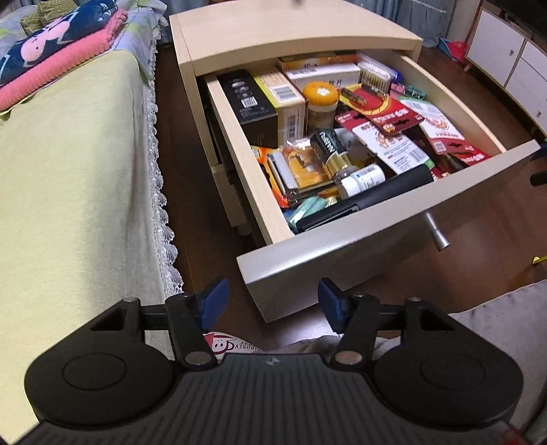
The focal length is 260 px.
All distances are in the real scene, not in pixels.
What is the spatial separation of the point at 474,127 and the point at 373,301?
1.069 ft

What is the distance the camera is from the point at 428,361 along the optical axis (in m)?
0.05

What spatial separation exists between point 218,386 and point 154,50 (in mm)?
1326

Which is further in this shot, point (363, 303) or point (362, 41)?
point (362, 41)

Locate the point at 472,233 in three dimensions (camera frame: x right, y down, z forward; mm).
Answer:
(621, 36, 639)

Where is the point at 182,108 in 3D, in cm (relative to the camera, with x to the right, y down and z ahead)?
(-36.8, -45.0, 91.0)

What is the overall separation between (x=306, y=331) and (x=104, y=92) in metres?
0.66

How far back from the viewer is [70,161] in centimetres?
27.5

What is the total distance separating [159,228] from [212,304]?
0.42 m

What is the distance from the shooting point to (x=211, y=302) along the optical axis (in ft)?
0.35

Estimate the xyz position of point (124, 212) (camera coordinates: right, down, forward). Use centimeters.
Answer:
(-22.0, -1.4, 33.2)

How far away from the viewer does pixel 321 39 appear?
0.885 feet

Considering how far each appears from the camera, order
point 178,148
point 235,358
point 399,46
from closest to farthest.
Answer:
point 235,358 → point 399,46 → point 178,148

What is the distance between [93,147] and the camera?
0.988ft

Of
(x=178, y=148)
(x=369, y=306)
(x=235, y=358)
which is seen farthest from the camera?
(x=178, y=148)

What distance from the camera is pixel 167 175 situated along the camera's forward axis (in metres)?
0.74

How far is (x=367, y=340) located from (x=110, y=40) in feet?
2.89

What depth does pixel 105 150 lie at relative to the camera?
0.32m

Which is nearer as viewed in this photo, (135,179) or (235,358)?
(235,358)

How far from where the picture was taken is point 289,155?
0.28m

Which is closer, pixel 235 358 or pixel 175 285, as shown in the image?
pixel 235 358

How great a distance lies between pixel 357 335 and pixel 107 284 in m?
0.27

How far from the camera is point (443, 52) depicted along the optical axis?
1.39 meters
